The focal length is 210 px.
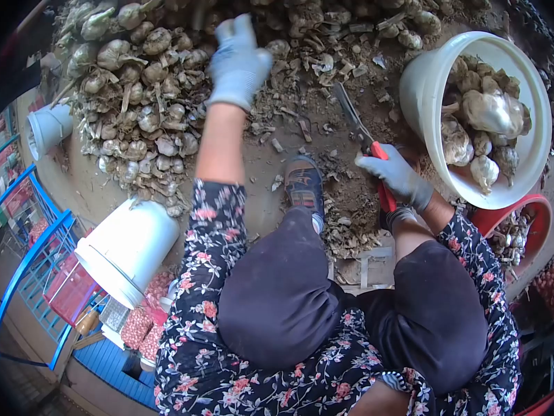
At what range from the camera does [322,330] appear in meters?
0.189

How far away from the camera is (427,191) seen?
0.255 metres

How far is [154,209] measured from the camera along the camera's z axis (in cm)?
69.1

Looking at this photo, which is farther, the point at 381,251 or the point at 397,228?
the point at 381,251

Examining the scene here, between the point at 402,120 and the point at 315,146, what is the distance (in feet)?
0.688

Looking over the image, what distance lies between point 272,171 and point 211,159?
0.289 meters

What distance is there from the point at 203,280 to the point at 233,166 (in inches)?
6.02

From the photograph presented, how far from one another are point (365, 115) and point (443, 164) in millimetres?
246

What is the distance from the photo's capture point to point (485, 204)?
0.195m

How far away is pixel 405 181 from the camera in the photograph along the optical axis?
26.9 centimetres

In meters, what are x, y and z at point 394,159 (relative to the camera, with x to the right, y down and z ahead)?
(0.175, -0.074, 0.279)

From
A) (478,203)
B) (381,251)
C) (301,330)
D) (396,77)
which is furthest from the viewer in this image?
(381,251)

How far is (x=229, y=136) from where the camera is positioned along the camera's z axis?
0.256 meters

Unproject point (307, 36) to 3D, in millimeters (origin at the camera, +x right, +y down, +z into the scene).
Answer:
(57, -338, 315)

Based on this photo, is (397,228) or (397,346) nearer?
(397,346)

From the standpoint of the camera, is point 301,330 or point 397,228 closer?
point 301,330

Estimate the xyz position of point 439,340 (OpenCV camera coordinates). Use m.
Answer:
(0.152, 0.124, 0.127)

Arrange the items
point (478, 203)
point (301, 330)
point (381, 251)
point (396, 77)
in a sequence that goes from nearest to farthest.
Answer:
point (301, 330) → point (478, 203) → point (396, 77) → point (381, 251)

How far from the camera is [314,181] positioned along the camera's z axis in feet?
1.563

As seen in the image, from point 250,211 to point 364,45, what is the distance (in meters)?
0.547

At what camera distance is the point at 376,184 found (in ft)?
1.071

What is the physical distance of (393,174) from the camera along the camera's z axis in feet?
0.894

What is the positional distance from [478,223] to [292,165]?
518mm
